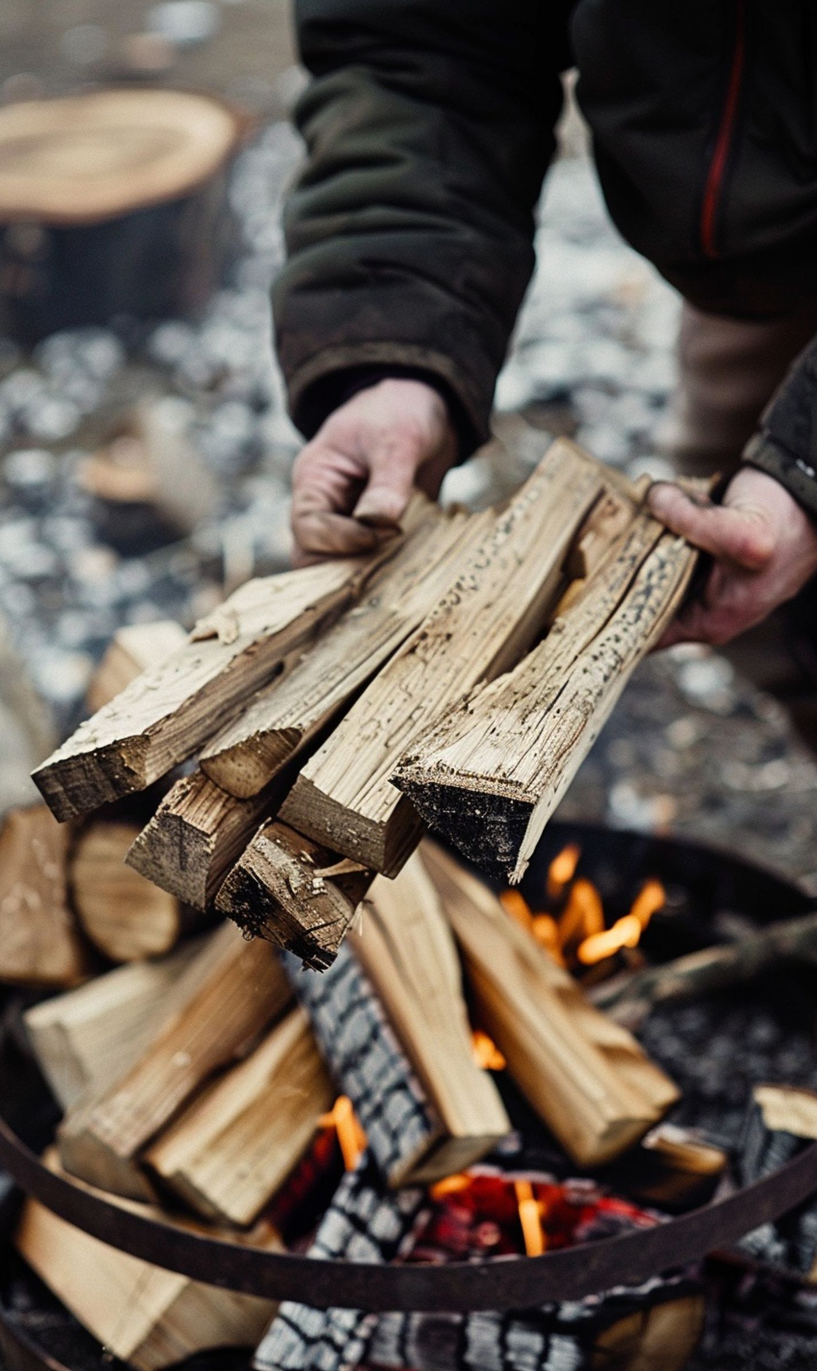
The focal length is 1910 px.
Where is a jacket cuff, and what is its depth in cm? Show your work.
Location: (374, 366)
Opposite edges: (290, 374), (483, 398)
Apparent size = sqrt((483 - 290)^2 + (398 - 374)^2) = 194 px
Real size ≈ 12.5 cm
Distance from the camera = focal length * real size / apparent size = 1910 * 12.5 / 194 = 123.1 cm
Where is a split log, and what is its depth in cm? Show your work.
Location: (442, 667)
Opposite edges: (322, 839), (586, 461)
Apparent size = sqrt((586 - 322)^2 + (839 - 461)^2) = 461 px
Real size ≈ 23.8 cm
Distance from the camera = focal length * real size / apparent size = 1910 * 23.8 / 461 = 98.6 cm
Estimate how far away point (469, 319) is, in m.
1.239
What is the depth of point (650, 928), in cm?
141.2
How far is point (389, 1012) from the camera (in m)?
1.138
